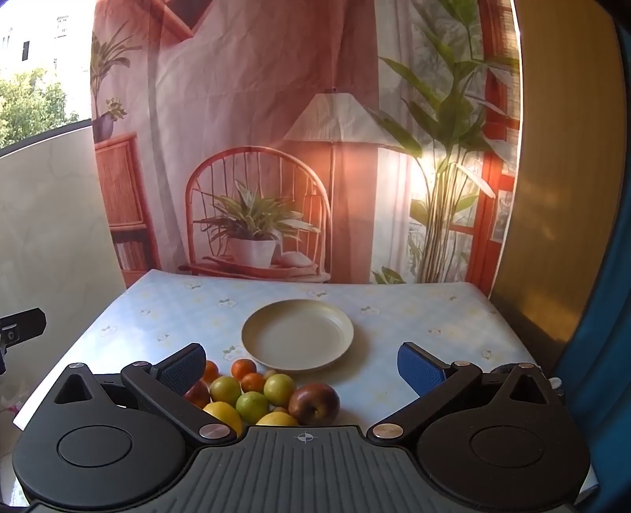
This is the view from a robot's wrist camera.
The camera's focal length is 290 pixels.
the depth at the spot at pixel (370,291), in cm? The estimated depth of the spot at pixel (370,291) from the camera is 66.7 centimeters.
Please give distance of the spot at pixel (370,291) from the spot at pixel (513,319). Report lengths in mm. The 3D distance between the spot at pixel (370,291) and the spot at pixel (513,319) comes to 501 millimeters.
